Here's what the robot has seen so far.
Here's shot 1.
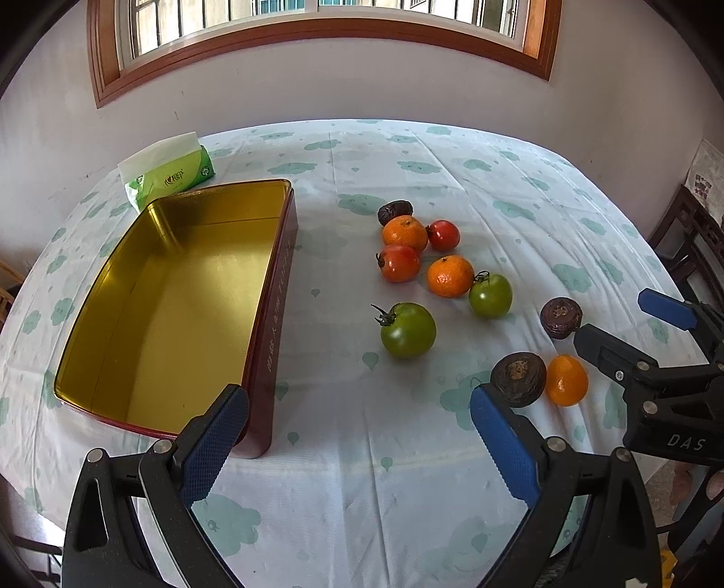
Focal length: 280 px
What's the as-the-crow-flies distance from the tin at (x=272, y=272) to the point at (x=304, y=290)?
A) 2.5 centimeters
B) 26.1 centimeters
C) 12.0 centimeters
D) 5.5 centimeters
D) 5.5 centimeters
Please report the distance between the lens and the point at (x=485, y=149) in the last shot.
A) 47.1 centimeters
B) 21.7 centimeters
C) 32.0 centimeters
A) 47.1 centimeters
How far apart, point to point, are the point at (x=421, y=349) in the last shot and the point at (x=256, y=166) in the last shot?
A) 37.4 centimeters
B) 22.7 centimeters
A) 37.4 centimeters
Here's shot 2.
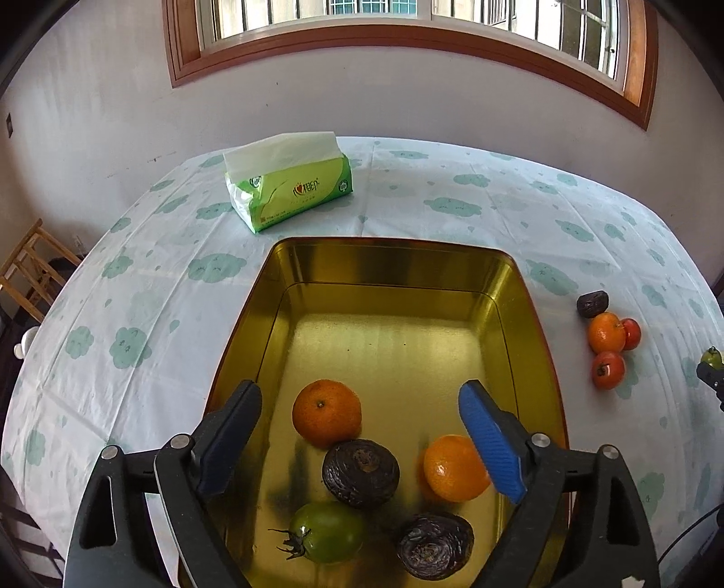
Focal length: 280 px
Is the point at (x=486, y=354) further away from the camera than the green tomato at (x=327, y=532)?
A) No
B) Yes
B) Yes
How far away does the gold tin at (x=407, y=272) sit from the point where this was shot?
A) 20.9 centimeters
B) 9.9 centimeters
A) 20.9 centimeters
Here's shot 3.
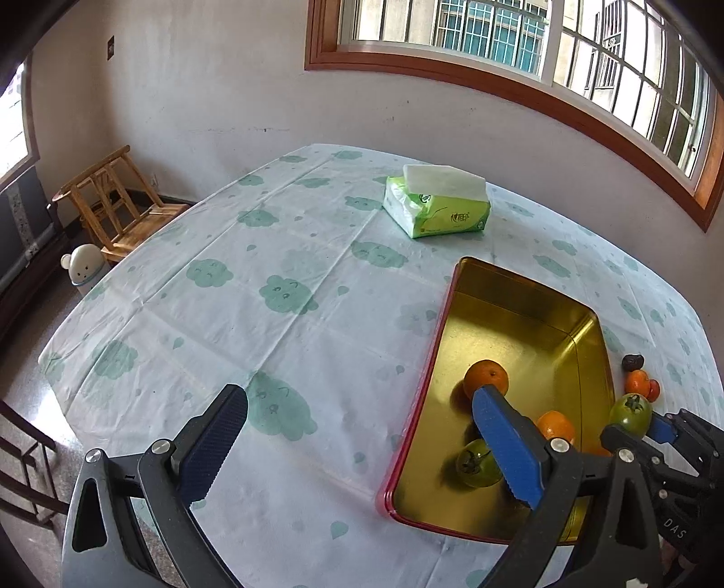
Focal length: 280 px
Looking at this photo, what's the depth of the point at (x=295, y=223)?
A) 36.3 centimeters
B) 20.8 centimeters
A) 36.3 centimeters
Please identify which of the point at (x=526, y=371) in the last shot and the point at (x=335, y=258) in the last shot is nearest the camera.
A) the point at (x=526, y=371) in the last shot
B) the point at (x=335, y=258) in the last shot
A) the point at (x=526, y=371) in the last shot
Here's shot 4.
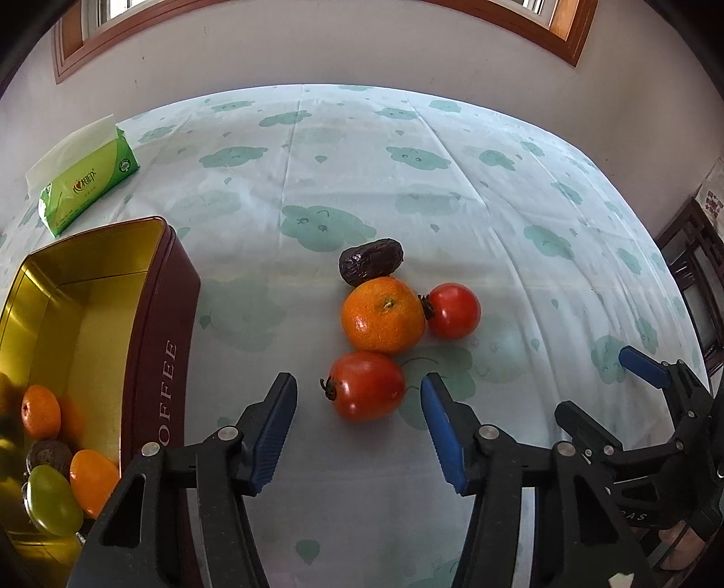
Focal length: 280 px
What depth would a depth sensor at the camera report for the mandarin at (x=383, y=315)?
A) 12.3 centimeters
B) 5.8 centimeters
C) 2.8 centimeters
A) 12.3 centimeters
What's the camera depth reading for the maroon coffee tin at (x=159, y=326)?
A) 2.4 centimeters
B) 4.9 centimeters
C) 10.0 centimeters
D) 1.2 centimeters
C) 10.0 centimeters
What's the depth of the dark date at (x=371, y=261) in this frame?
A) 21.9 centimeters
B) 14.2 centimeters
B) 14.2 centimeters
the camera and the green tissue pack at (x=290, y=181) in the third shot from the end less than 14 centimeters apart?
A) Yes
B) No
B) No
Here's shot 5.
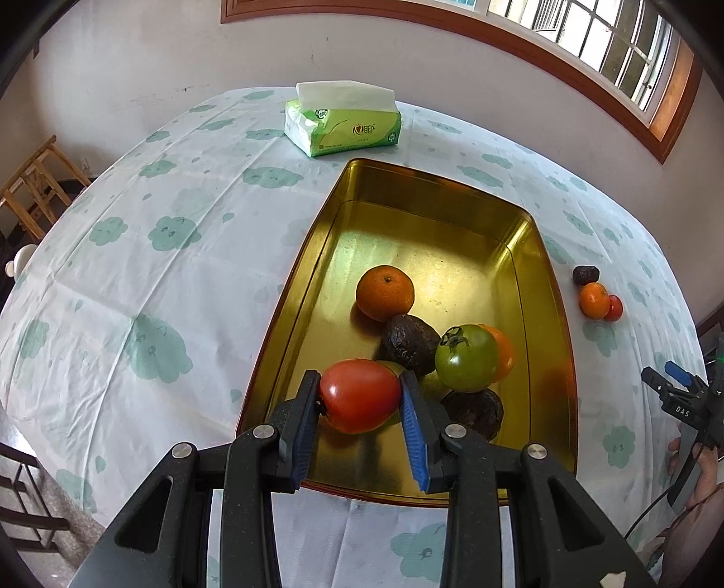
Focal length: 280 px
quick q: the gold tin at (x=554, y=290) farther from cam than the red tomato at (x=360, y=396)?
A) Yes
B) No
A) Yes
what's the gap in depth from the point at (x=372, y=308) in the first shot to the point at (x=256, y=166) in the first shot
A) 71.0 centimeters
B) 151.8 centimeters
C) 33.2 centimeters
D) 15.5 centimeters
D) 15.5 centimeters
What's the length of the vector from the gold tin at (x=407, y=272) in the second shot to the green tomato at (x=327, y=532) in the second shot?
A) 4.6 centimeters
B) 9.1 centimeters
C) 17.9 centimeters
C) 17.9 centimeters
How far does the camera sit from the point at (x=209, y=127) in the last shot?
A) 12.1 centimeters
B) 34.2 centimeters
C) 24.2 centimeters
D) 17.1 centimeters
B) 34.2 centimeters
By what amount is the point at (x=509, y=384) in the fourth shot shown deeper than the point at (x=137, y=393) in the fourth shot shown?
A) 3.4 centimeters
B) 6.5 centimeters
B) 6.5 centimeters
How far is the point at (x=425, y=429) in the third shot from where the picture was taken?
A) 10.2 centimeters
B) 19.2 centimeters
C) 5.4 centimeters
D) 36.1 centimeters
B) 19.2 centimeters
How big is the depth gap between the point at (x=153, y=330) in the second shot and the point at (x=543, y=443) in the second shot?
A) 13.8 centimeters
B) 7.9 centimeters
A) 13.8 centimeters
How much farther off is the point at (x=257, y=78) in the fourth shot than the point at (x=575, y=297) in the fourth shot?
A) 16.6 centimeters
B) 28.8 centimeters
B) 28.8 centimeters
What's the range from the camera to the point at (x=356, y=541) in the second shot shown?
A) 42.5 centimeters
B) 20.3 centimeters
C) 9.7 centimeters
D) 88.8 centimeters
C) 9.7 centimeters
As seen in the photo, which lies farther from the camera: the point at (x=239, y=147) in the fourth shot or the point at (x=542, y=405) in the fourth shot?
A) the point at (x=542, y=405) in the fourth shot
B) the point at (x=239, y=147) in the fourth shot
B) the point at (x=239, y=147) in the fourth shot
